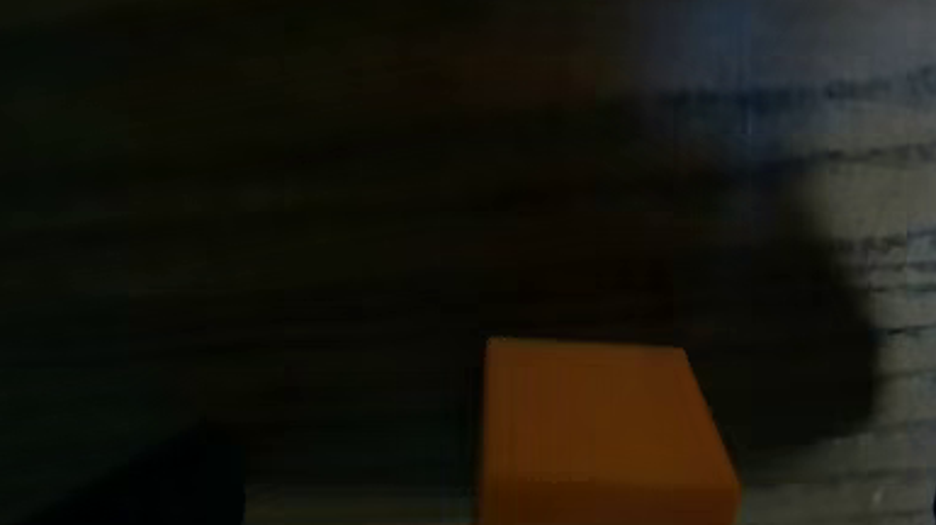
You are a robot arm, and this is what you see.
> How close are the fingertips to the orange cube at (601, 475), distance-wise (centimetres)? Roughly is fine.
2 cm
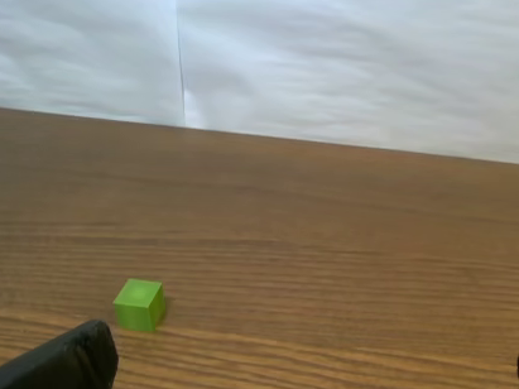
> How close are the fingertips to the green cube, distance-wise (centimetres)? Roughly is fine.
24 cm
